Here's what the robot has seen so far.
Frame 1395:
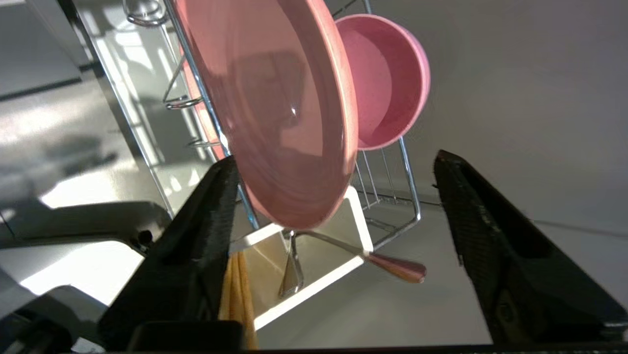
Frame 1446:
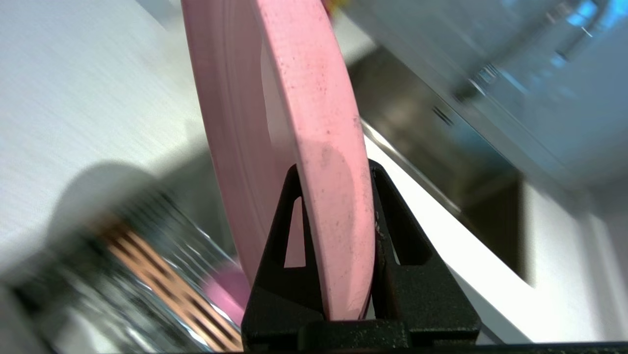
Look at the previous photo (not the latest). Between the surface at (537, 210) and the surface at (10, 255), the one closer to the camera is the surface at (537, 210).
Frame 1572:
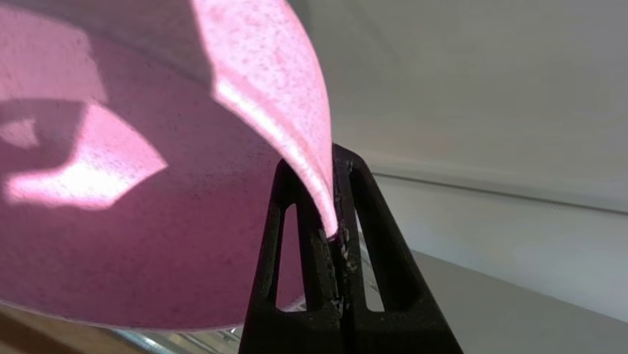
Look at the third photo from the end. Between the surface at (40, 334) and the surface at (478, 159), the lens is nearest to the surface at (478, 159).
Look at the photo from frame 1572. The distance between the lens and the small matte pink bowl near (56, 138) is 17.8 cm.
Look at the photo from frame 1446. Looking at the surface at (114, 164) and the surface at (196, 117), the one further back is the surface at (196, 117).
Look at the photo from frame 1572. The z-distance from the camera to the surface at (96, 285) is 17.8 cm.
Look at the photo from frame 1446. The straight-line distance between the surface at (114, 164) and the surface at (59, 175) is 4.9 cm.
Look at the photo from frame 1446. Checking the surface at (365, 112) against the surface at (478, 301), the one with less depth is the surface at (478, 301).
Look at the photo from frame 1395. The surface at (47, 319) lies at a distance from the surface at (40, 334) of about 2.2 cm.
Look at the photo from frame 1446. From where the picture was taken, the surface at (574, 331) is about 54.1 cm away.
